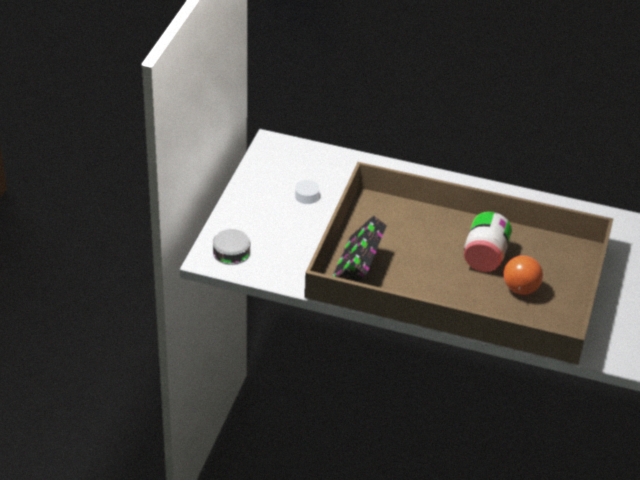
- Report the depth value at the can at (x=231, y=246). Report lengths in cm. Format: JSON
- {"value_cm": 313}
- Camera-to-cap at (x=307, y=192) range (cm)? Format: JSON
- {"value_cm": 329}
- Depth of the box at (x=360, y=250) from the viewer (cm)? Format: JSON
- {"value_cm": 305}
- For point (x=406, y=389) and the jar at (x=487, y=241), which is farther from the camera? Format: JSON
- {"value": "point (x=406, y=389)"}
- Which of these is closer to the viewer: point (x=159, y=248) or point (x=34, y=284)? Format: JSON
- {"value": "point (x=159, y=248)"}
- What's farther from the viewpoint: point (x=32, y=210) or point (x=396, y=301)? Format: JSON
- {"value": "point (x=32, y=210)"}
